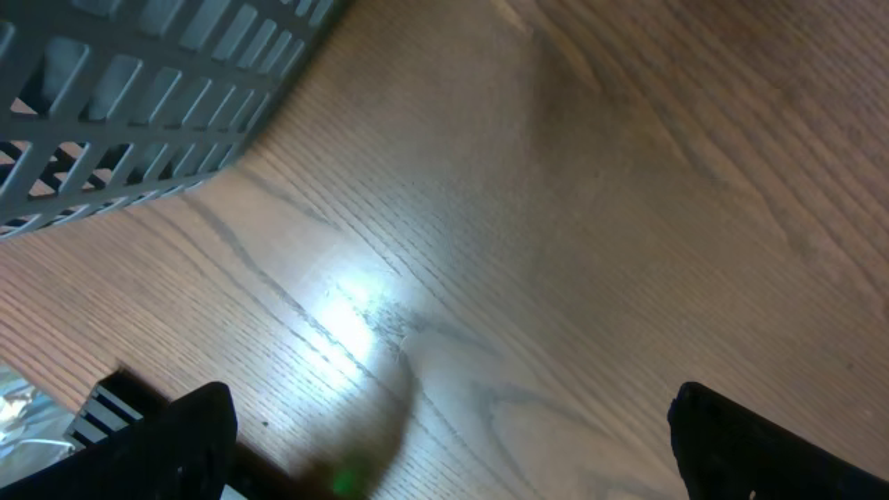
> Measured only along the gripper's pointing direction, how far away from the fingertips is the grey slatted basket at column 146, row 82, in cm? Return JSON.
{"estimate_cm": 10.6}
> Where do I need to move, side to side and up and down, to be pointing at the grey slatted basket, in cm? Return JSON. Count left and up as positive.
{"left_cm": 11.2, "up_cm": 5.5}
